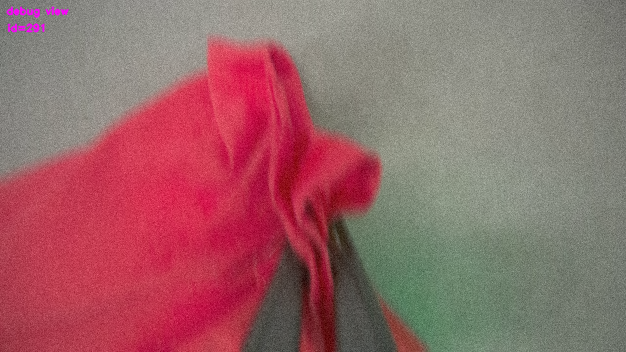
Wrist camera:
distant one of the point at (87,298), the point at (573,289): the point at (87,298)
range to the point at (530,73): 118 mm
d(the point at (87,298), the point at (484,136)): 250 mm
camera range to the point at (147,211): 149 mm
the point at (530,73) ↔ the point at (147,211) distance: 229 mm
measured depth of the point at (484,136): 118 mm
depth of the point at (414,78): 128 mm
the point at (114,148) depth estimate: 153 mm
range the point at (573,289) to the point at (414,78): 126 mm
